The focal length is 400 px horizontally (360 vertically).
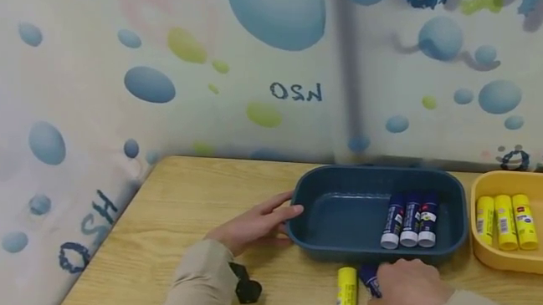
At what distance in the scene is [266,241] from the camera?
595 millimetres

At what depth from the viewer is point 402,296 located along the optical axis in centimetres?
38.3

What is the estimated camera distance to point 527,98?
0.513m

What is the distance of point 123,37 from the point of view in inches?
24.36

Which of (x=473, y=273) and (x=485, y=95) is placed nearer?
(x=473, y=273)

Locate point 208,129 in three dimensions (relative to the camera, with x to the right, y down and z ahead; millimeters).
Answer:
(-101, -41, 724)

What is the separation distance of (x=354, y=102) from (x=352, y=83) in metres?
0.037

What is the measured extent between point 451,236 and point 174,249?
1.353 feet

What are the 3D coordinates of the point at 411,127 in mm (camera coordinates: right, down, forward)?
(219, -48, 615)

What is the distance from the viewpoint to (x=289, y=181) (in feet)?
2.278

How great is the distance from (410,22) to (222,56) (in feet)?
0.858

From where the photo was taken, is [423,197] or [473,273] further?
[423,197]

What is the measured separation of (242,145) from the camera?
2.420ft

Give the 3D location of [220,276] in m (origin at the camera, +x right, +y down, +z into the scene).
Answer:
(-0.057, 0.152, 0.454)

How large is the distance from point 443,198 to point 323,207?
0.615 feet

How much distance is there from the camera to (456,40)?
0.496m

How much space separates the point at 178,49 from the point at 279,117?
16.9 centimetres

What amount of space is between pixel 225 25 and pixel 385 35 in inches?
8.09

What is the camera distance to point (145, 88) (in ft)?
2.232

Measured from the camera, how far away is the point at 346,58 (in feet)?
1.782

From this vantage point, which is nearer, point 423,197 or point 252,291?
point 252,291
